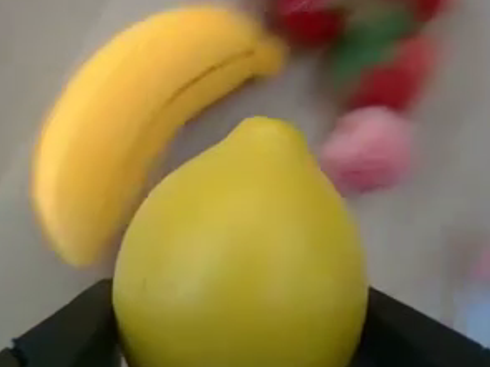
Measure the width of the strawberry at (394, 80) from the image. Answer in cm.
Approx. 1.7 cm
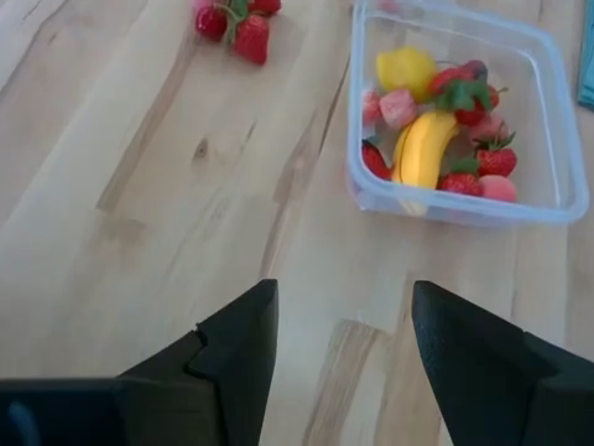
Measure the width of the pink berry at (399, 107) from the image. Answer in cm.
Approx. 2.7 cm
